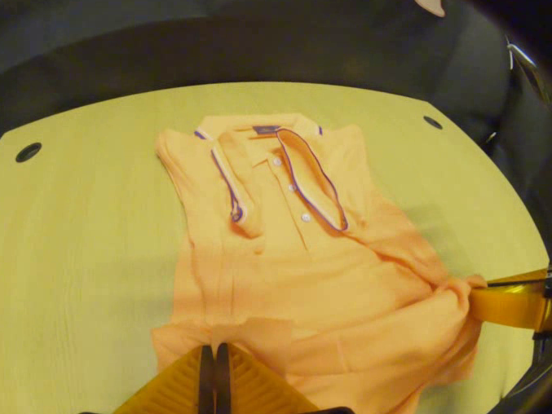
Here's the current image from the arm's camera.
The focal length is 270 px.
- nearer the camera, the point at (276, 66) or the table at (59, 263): The table at (59, 263)
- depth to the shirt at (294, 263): 0.24 m
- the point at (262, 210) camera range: 0.28 m
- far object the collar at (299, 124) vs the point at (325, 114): The point at (325, 114)
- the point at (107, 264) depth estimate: 0.21 m
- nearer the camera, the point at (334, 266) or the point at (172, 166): The point at (334, 266)
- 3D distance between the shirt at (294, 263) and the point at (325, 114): 0.36 m
